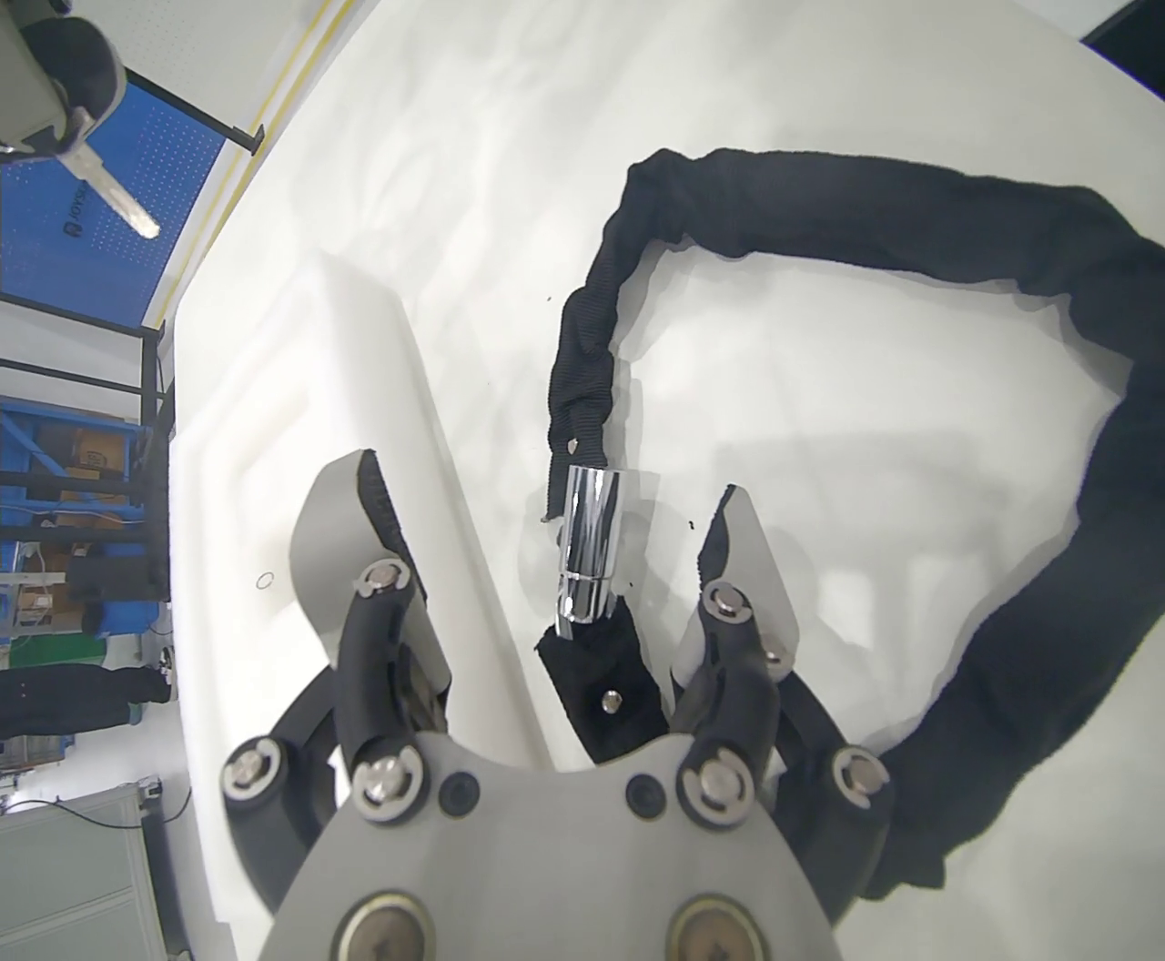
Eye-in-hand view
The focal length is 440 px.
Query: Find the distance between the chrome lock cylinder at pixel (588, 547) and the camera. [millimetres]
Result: I'd say 135 millimetres.
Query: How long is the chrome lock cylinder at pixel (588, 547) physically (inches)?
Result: Approximately 1.9 inches.
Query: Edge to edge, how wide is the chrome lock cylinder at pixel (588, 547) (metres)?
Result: My estimate is 0.018 metres.
